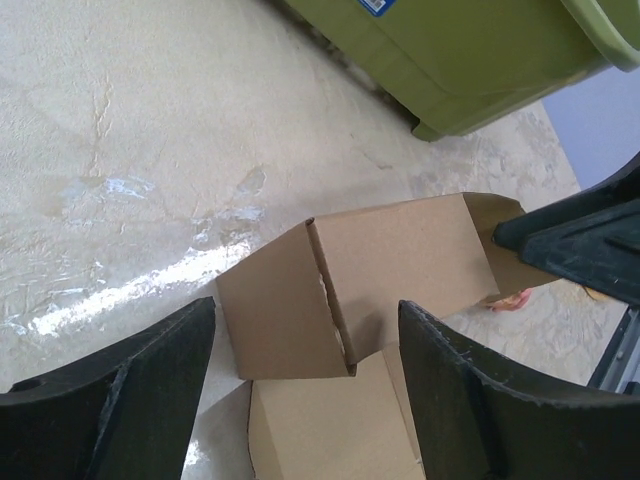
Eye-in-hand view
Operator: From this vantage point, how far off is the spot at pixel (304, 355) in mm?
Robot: 163
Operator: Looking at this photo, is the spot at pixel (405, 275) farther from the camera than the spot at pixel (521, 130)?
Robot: no
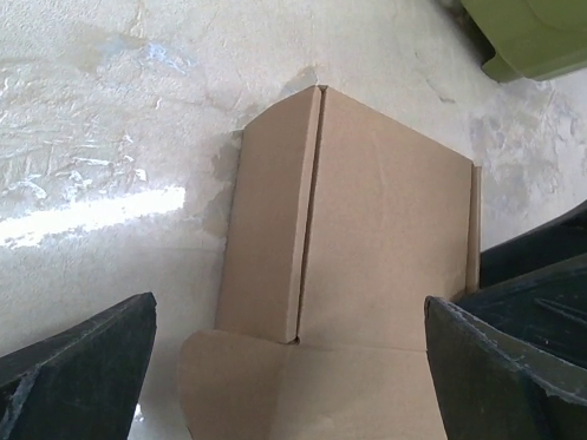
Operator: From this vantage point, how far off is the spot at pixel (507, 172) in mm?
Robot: 370
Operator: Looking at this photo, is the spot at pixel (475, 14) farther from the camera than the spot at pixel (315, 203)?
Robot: yes
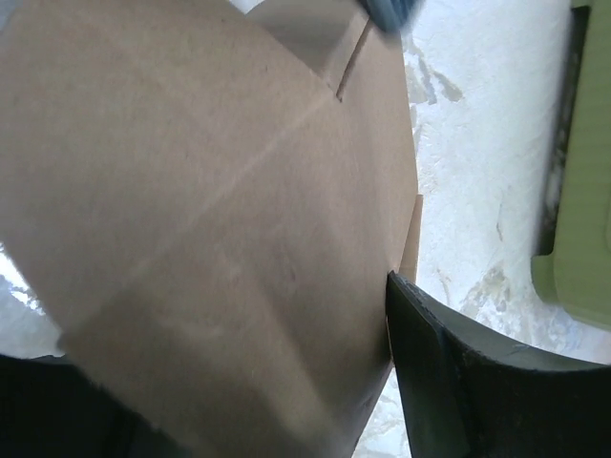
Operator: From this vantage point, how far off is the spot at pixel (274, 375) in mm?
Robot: 76
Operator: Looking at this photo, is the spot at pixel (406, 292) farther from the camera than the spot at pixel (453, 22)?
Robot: no
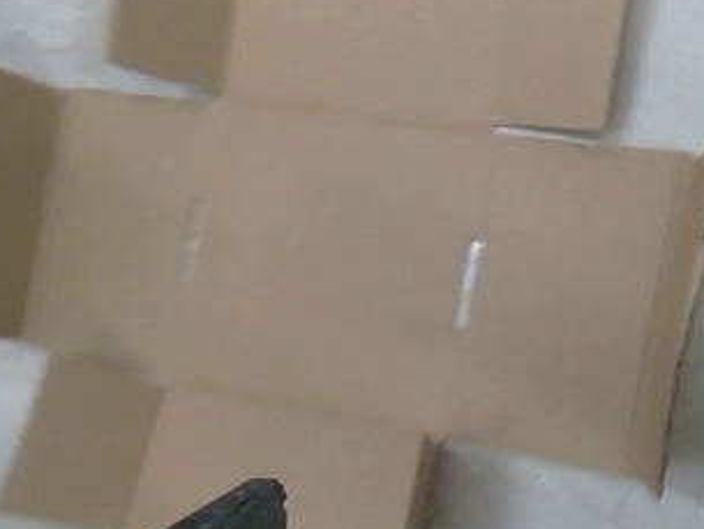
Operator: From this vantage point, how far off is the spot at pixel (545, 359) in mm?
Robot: 279
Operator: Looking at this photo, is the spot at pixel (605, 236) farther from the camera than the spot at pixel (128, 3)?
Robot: no
